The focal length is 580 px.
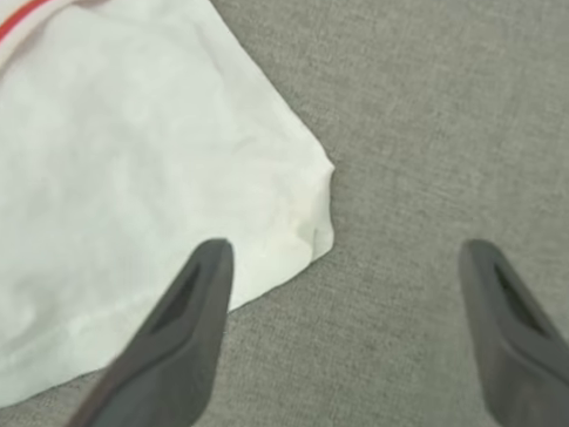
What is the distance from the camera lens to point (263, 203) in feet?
0.61

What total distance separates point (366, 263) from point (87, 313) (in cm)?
9.0

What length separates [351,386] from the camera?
7.31 inches

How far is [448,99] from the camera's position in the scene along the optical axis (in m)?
0.21

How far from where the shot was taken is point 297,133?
0.641 feet

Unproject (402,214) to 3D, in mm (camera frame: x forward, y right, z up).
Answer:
(197, 42, 0)

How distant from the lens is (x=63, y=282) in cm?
17.5

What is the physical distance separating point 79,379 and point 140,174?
67 millimetres

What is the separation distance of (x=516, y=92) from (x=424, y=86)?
36 mm

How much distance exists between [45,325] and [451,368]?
0.13 m

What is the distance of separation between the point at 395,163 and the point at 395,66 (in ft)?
0.12

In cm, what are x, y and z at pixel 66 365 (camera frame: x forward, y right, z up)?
(17.9, -6.6, -4.6)

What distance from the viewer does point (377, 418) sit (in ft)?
0.60

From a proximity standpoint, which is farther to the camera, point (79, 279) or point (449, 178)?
point (449, 178)

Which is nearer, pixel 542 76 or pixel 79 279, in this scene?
pixel 79 279

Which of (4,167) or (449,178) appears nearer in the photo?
(4,167)

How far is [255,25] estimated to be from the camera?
0.21m

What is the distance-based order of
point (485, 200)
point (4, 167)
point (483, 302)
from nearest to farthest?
point (483, 302) → point (4, 167) → point (485, 200)

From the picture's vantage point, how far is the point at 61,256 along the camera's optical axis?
0.18 metres

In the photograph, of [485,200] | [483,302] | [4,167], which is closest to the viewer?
[483,302]

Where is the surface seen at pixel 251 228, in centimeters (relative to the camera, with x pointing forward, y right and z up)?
(18.6, -1.0, -0.5)

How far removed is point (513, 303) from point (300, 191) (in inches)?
4.23

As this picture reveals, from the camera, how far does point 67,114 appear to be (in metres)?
0.18
